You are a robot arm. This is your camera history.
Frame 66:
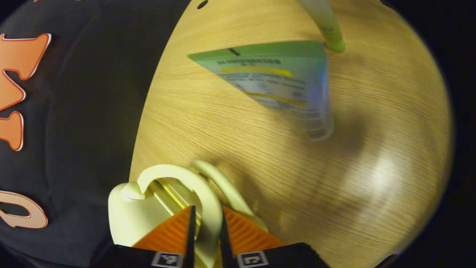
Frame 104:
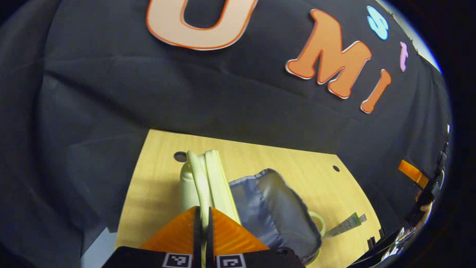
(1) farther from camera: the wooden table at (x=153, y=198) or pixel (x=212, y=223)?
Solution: the wooden table at (x=153, y=198)
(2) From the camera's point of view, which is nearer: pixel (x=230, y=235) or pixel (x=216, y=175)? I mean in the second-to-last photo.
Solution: pixel (x=230, y=235)
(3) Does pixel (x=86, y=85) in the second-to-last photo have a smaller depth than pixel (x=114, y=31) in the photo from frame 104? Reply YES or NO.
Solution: NO
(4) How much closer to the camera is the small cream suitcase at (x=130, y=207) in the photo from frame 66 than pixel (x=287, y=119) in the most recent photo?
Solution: 51.7 centimetres
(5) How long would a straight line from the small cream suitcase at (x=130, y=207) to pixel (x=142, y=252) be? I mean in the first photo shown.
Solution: 13.0 centimetres
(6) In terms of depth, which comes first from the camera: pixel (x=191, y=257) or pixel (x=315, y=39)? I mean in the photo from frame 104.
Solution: pixel (x=191, y=257)
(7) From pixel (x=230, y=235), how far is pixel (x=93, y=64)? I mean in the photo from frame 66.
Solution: 56.8 centimetres
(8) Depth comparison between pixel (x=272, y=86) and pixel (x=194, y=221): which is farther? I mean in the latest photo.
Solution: pixel (x=272, y=86)
